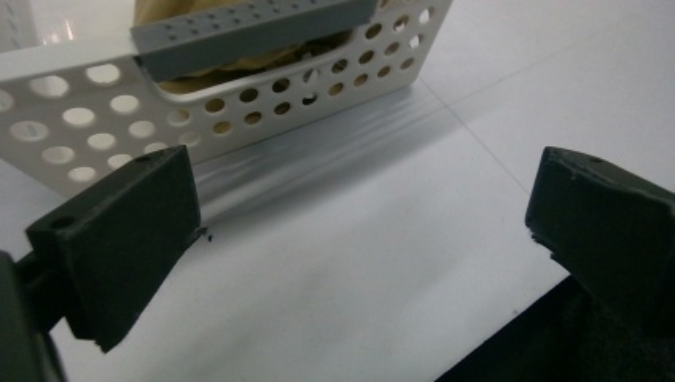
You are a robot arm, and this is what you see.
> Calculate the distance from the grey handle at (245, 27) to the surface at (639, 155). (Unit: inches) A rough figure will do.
~9 in.
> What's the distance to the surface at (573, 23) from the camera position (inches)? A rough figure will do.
~10 in.
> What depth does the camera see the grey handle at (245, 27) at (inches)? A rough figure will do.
~4 in.
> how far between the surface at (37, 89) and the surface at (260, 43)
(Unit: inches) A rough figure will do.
~3 in.
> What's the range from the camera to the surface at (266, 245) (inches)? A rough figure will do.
~6 in.
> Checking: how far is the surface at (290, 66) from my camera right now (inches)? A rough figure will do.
~6 in.
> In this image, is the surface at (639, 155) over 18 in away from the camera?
Nope.
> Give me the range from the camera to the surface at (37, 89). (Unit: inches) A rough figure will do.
~4 in.
